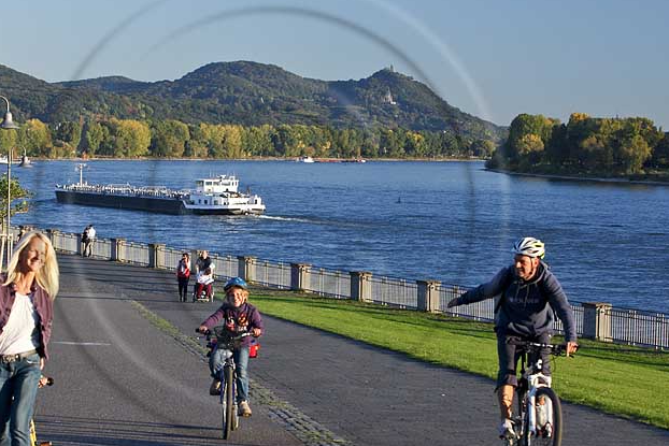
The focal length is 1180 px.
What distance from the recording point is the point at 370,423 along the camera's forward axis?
12591 millimetres

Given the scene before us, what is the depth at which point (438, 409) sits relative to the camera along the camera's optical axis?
13732mm

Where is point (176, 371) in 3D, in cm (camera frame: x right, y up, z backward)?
(-222, -209, -1658)

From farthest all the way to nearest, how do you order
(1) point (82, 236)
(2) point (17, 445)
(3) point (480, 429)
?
(1) point (82, 236)
(3) point (480, 429)
(2) point (17, 445)

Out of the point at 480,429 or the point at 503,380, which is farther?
the point at 480,429

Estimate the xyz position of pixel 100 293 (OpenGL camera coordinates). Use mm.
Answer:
(-6983, -2123, -34953)

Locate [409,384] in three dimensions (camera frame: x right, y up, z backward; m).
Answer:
(1.00, -2.18, -16.05)

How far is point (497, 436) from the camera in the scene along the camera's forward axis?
12075 millimetres

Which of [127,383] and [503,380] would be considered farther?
[127,383]

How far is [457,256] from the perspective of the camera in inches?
2579

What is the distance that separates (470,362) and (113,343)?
20.4 ft

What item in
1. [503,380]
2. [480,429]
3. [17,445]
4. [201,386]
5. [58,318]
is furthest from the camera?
[58,318]

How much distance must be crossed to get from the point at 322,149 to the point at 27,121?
852cm

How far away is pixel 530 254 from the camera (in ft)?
32.7

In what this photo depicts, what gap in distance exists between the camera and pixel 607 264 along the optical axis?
75.9m

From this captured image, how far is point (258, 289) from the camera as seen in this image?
4174cm

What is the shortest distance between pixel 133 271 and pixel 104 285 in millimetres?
7907

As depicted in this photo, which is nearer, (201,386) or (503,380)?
(503,380)

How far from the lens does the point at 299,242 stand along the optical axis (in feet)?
251

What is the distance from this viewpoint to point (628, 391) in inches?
661

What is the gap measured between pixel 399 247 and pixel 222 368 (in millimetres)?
55552

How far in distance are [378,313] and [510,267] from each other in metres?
23.3

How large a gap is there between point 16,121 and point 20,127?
4474mm
